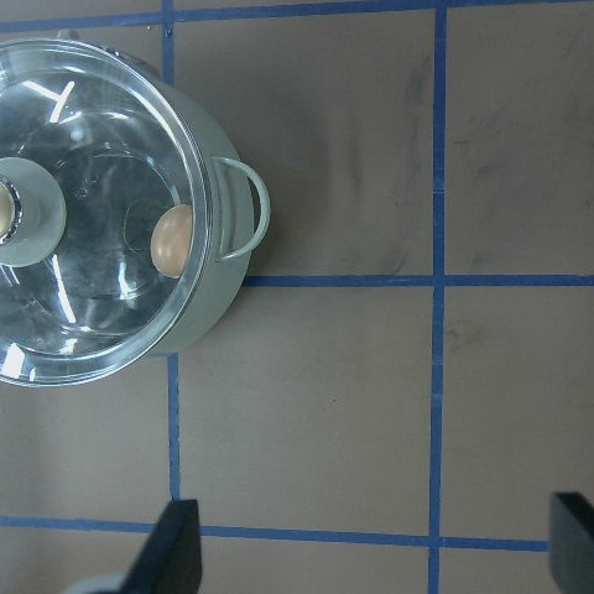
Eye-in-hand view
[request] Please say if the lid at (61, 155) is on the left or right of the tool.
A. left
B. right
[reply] A
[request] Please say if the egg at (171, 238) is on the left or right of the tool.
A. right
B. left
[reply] B
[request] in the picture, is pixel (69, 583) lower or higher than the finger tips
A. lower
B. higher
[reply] A
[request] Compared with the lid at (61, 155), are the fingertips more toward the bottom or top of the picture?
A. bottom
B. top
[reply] A
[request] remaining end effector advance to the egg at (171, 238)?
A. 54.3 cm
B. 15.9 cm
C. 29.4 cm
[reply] C
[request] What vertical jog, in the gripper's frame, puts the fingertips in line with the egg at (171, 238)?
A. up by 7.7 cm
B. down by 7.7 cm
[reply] A
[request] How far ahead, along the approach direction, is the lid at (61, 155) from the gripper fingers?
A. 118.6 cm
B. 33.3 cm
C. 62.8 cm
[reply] B
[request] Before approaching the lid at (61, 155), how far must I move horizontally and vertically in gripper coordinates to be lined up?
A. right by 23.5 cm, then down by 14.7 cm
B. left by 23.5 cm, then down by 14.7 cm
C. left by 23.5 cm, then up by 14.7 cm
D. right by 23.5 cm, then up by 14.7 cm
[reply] C
